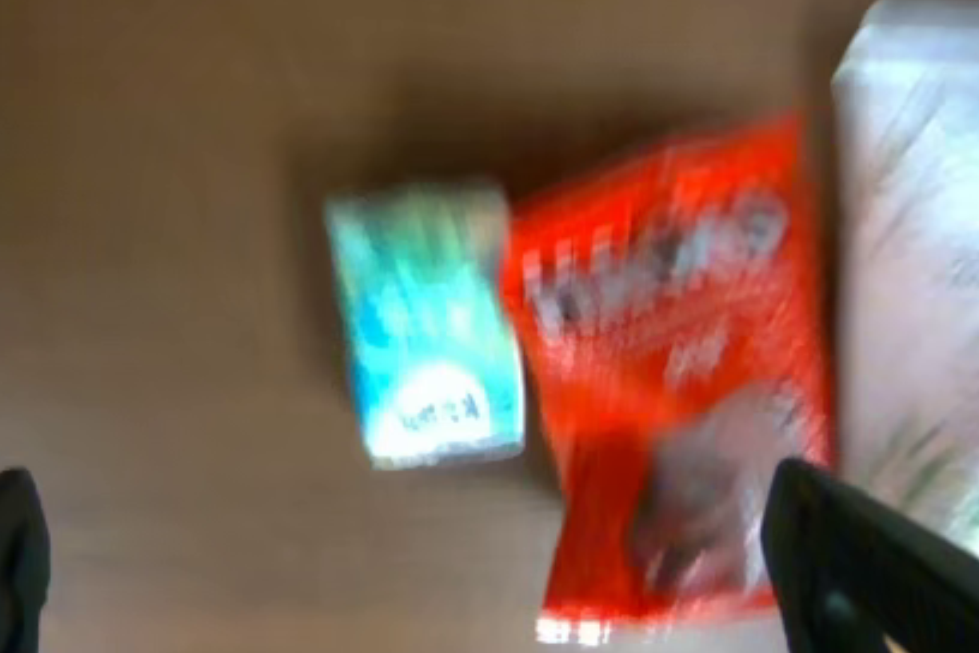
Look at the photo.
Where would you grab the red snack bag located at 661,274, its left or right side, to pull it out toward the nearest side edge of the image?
right
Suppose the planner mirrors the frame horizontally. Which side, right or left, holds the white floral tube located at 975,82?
left
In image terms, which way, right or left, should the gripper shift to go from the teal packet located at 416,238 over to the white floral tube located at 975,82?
right
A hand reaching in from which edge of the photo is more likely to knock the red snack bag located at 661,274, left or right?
right
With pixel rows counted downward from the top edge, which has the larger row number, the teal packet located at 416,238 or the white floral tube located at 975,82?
the teal packet
